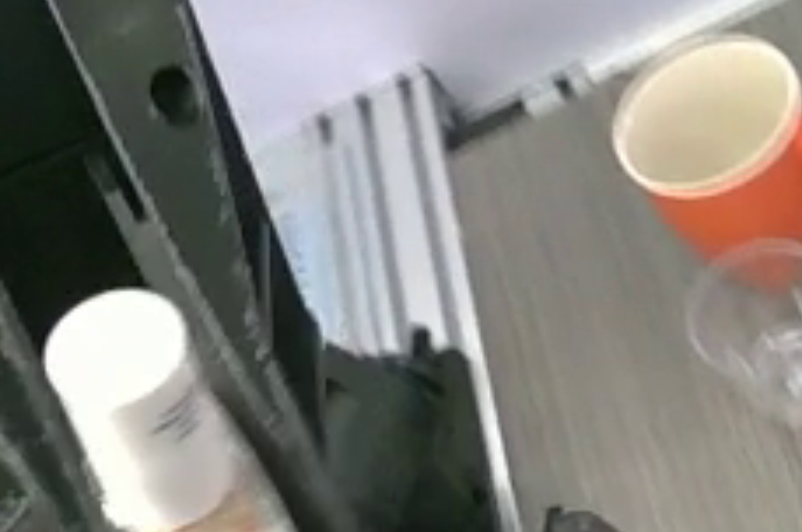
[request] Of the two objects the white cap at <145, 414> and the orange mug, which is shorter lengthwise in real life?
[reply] the white cap
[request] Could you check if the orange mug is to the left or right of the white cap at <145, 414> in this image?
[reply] right
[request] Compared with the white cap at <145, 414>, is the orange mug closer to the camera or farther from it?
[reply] farther
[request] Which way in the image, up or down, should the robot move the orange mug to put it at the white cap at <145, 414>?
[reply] down
